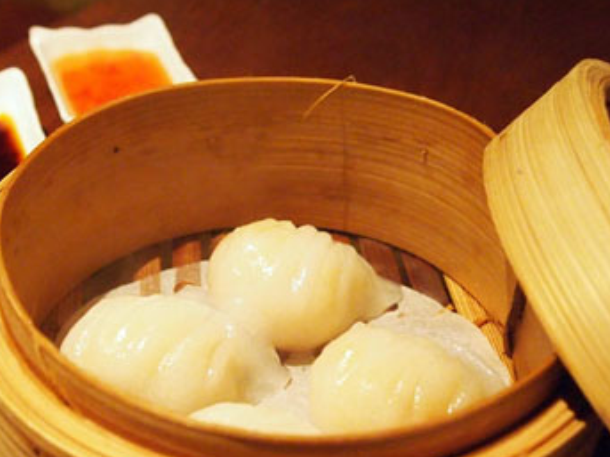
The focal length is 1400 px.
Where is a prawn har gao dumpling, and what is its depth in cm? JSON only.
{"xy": [173, 352], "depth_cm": 37.7}
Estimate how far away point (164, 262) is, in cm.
43.3
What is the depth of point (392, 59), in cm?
56.4
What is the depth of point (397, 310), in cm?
42.5
